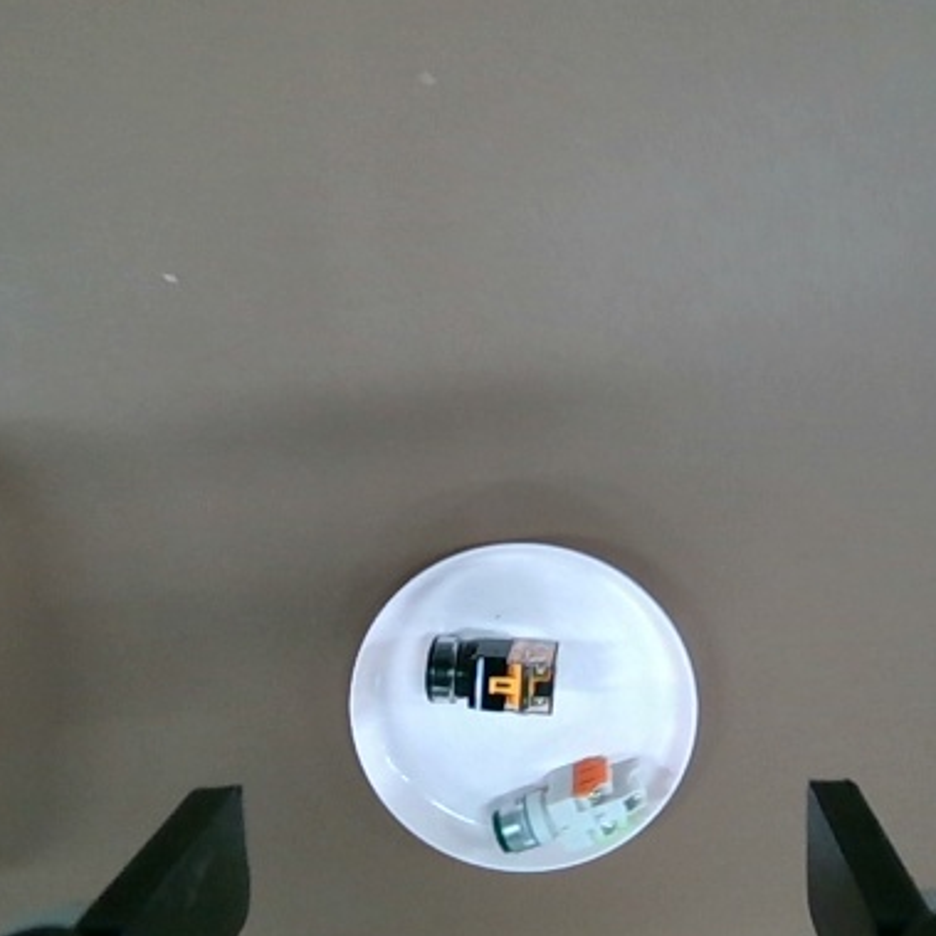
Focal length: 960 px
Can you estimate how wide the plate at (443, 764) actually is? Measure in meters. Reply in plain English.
The plate at (443, 764) has a width of 0.186 m.
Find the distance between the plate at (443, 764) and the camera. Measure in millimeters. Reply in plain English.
Relative to the camera, the plate at (443, 764) sits at a depth of 526 mm.
